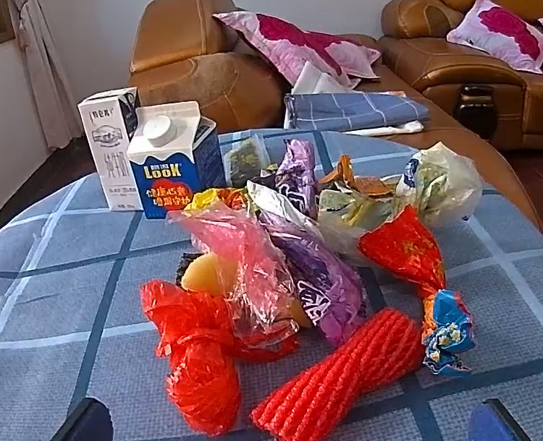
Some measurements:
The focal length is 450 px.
**Compute the depth of the point at [351, 258] in camera coordinates.**
30.7cm

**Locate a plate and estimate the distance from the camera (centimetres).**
plate not found

**Locate any trash with one point.**
[289, 296]

